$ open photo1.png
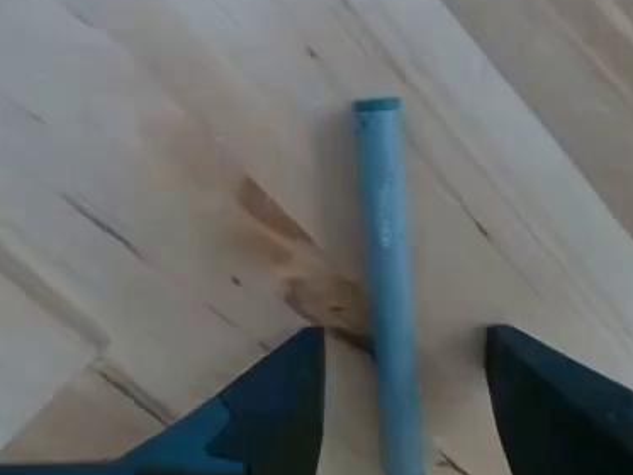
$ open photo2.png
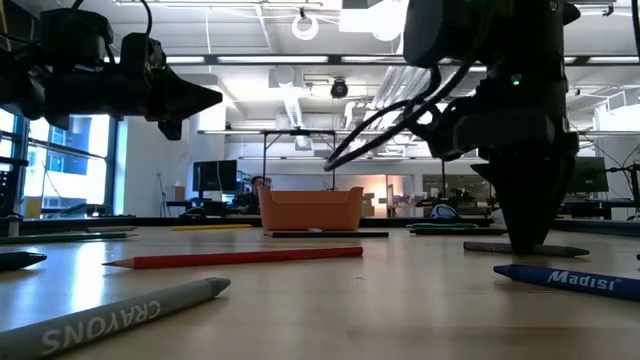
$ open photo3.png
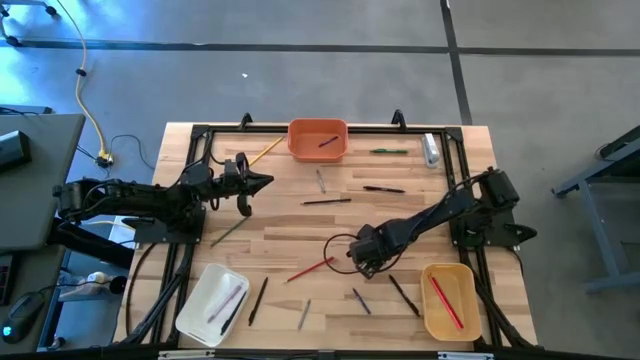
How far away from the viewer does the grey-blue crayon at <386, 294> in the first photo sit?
approx. 0.100 metres

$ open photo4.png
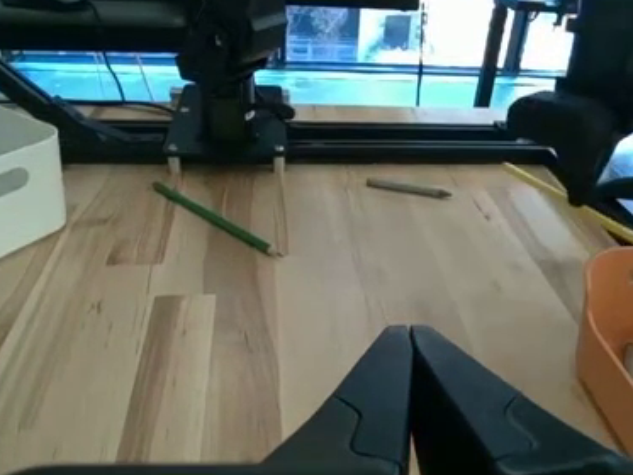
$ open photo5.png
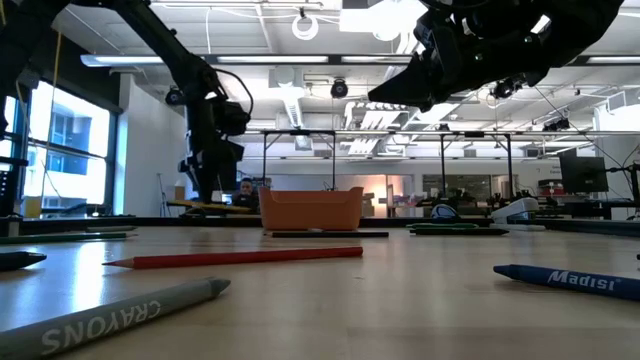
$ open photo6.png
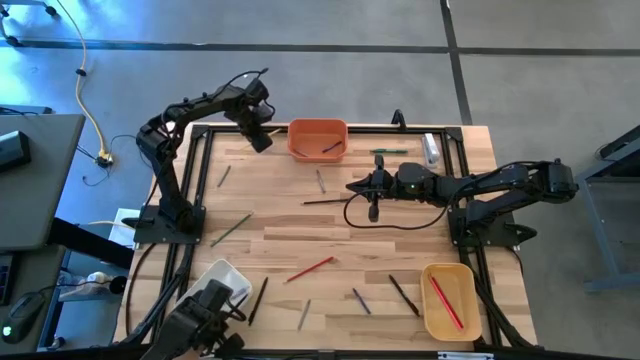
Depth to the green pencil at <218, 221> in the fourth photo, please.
approx. 0.493 metres

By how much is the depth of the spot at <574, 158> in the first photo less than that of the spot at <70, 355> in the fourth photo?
0.267 metres

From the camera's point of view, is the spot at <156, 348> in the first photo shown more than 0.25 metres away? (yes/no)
no

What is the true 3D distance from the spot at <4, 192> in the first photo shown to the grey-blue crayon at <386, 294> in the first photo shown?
approx. 0.071 metres

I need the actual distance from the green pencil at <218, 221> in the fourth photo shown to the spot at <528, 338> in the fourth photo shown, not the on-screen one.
approx. 0.276 metres

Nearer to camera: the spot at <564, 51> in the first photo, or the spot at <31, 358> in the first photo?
the spot at <564, 51> in the first photo

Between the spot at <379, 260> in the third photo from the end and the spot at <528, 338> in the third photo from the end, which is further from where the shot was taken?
the spot at <379, 260> in the third photo from the end

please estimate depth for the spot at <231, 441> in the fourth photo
approx. 0.307 metres

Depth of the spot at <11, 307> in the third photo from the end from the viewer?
approx. 0.397 metres

